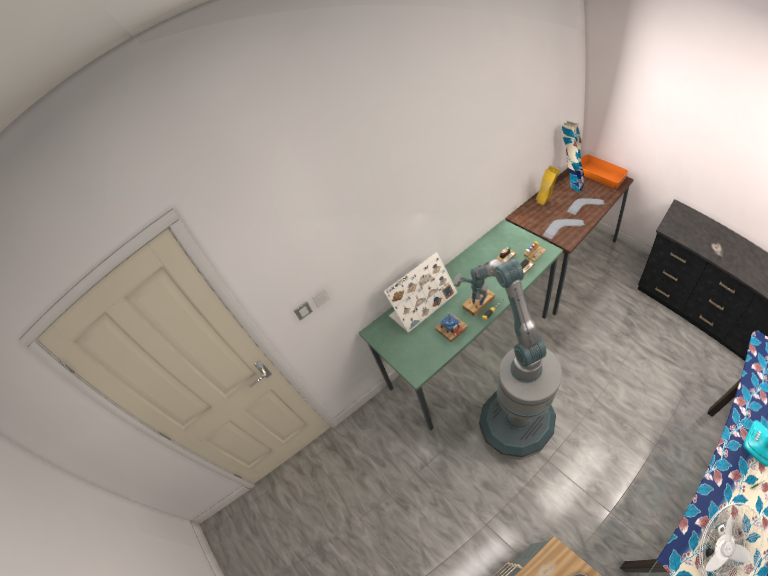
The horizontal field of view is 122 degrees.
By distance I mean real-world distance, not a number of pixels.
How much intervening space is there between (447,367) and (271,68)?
2.391 metres

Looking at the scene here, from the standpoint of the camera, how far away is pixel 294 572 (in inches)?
74.60

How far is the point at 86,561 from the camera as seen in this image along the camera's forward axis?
951mm

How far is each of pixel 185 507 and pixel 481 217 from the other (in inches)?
120.98

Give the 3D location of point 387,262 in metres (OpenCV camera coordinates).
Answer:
(0.021, -0.150, 2.112)

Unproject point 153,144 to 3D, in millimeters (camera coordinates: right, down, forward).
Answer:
(-818, -510, 1028)

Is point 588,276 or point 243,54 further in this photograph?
point 588,276

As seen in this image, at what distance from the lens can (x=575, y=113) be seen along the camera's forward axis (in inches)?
104.72

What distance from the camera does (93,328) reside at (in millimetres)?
1173

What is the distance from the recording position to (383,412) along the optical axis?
2649 mm

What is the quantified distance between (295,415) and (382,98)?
6.621 ft

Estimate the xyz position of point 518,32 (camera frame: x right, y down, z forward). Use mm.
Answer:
(857, -1628, 1783)

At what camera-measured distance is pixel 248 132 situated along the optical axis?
48.83 inches

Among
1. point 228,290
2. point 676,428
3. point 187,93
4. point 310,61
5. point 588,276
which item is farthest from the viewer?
point 588,276

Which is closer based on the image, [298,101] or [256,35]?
[256,35]

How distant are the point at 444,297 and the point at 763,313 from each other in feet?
8.517

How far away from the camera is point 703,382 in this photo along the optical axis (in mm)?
2039

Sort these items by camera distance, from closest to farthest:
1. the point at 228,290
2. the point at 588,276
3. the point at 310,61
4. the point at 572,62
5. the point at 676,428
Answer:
the point at 310,61 < the point at 228,290 < the point at 676,428 < the point at 572,62 < the point at 588,276

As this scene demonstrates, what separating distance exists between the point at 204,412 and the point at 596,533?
253.9cm

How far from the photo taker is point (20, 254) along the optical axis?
0.834 metres

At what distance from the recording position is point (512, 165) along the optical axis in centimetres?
242.4

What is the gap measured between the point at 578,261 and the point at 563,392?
1432 millimetres
